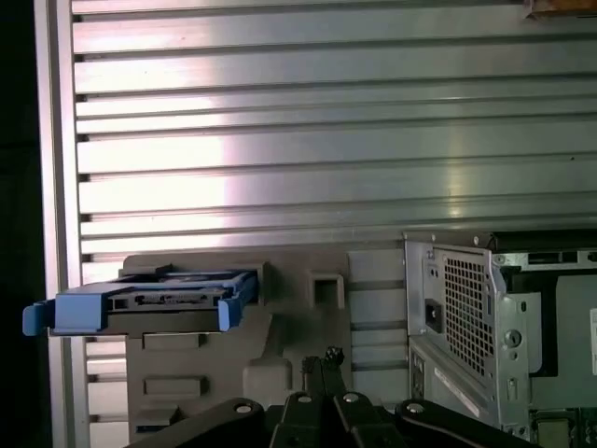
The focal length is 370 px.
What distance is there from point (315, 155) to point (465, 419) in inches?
11.39

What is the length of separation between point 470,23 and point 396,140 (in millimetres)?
138

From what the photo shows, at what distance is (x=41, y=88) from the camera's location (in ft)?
1.189

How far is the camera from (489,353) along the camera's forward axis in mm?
208

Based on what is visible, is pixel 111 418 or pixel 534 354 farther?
pixel 111 418

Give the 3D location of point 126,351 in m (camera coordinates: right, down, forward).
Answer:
(-0.165, 0.118, 0.355)

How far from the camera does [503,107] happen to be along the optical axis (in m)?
0.365

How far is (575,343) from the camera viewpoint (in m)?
0.206

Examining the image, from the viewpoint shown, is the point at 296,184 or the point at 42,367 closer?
the point at 296,184

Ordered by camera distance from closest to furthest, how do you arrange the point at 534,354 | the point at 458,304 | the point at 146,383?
the point at 534,354, the point at 458,304, the point at 146,383

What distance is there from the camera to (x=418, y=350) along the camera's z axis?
0.326 metres

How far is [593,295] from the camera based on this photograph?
20.6 cm

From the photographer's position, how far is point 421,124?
364 mm

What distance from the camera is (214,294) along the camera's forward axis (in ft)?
0.688

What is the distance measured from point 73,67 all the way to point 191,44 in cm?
12.2

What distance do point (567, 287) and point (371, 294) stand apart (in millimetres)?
179

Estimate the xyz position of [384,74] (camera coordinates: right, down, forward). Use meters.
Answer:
(0.086, -0.153, 0.363)

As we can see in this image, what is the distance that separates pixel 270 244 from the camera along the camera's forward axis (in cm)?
36.4

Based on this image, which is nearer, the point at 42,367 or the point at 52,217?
the point at 52,217

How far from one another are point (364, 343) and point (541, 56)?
1.102 feet

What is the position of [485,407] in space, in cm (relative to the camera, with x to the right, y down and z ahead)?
(10.8, 10.2, 20.9)

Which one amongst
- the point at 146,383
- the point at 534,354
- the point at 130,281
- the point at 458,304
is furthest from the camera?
the point at 146,383

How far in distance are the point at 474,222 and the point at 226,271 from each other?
246 millimetres
